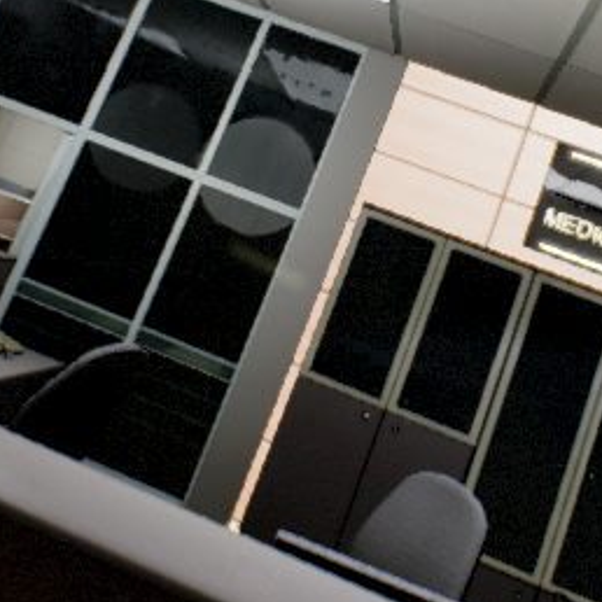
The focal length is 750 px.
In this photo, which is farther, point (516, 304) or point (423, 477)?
point (516, 304)

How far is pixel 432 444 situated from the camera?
4.45 meters

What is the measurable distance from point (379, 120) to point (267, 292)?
138 centimetres

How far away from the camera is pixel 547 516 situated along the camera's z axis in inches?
172

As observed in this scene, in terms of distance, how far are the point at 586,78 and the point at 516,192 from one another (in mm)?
1102

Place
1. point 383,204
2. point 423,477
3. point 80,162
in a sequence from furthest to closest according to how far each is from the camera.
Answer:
point 80,162, point 383,204, point 423,477

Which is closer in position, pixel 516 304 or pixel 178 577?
pixel 178 577

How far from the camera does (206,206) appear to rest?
525 centimetres

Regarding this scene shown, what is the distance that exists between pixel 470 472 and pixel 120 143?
10.4ft

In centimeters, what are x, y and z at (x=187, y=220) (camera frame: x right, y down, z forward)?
(-76, -59, 528)

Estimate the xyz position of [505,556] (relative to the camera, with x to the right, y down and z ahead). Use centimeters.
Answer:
(114, 134, 440)

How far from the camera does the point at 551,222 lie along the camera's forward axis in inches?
186

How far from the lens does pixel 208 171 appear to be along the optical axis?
525 cm

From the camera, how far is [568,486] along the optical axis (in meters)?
4.33

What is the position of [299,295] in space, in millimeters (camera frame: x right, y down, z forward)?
(14, -74, 5093)

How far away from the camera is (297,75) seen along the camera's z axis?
16.8 ft

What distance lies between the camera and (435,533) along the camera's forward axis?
3073 mm

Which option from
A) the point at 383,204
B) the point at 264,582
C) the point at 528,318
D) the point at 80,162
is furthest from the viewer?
the point at 80,162

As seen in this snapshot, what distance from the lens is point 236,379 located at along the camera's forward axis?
5175 mm

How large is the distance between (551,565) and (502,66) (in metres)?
2.82

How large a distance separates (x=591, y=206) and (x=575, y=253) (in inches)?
12.8

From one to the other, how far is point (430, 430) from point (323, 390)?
2.13 feet

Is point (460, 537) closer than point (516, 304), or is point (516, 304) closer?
point (460, 537)
